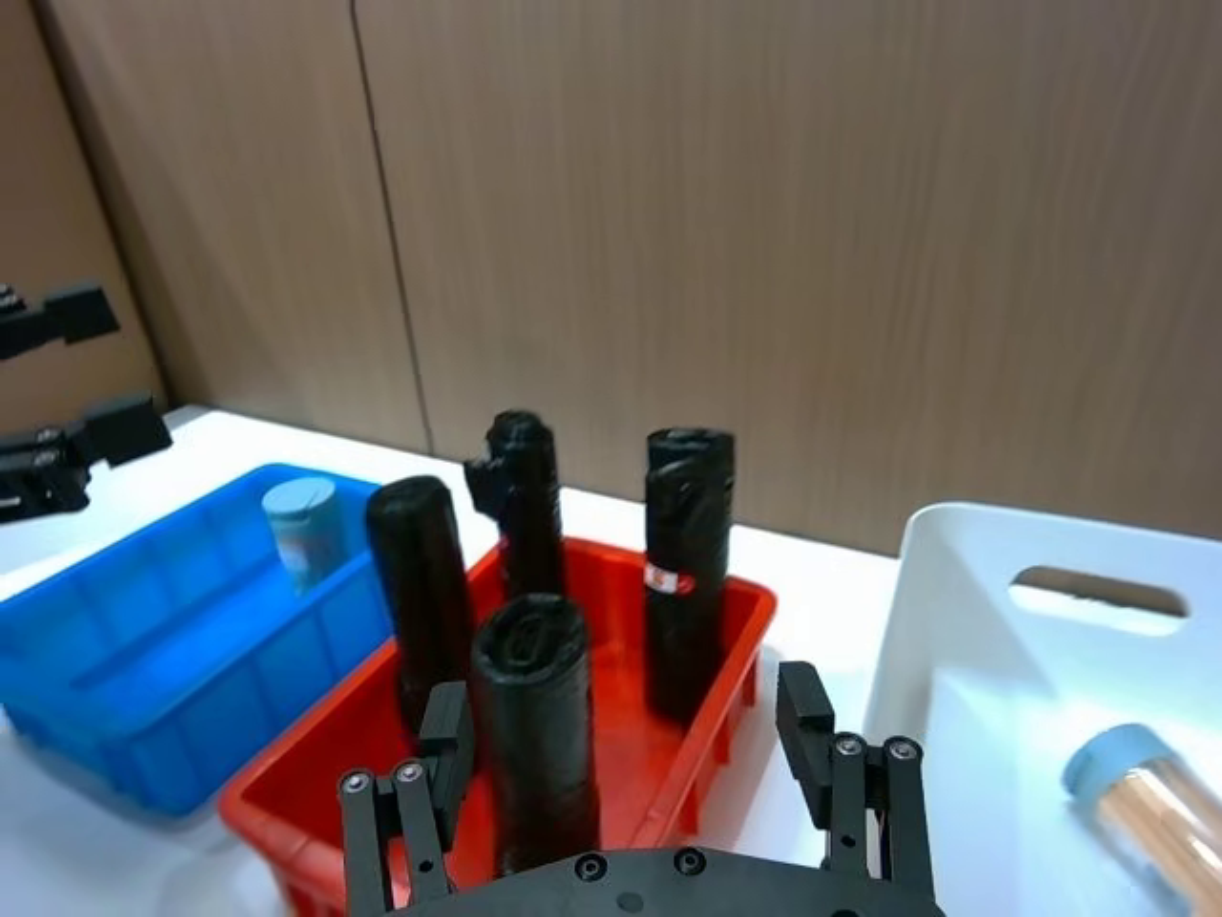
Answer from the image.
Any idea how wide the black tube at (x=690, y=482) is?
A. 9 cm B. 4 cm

B.

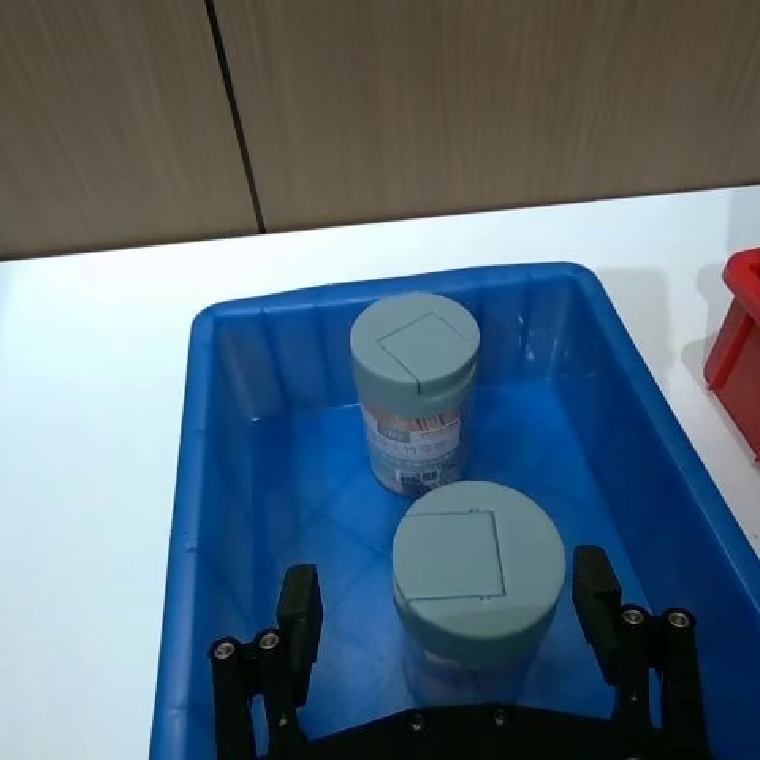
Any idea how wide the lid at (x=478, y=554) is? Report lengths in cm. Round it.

5 cm

